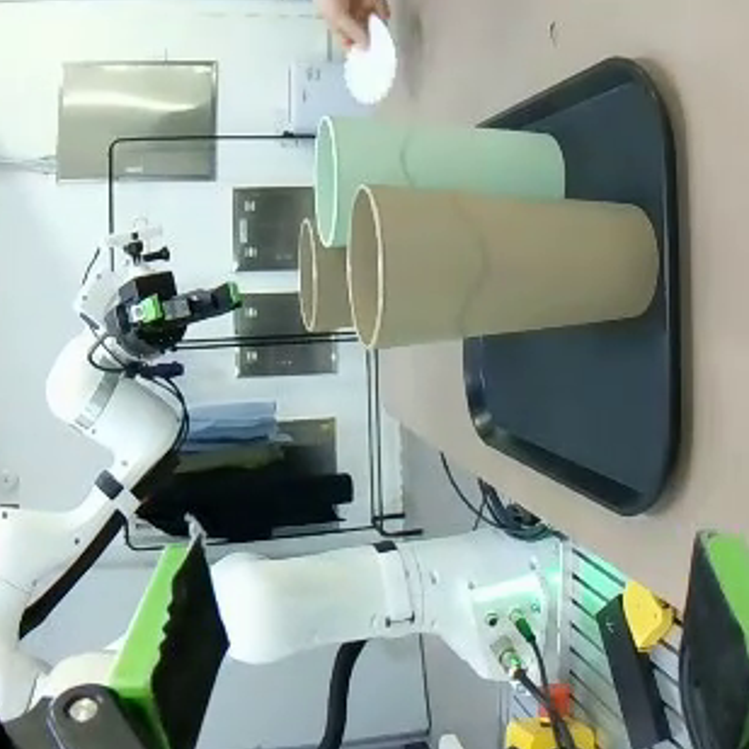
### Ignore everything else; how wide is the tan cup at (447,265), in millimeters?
67

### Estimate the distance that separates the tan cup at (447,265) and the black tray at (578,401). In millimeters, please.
185

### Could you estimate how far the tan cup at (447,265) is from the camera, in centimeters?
42.4

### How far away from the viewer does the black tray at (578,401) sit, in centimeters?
56.7

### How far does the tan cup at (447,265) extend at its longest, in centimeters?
17.2

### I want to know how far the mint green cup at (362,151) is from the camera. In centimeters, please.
53.0

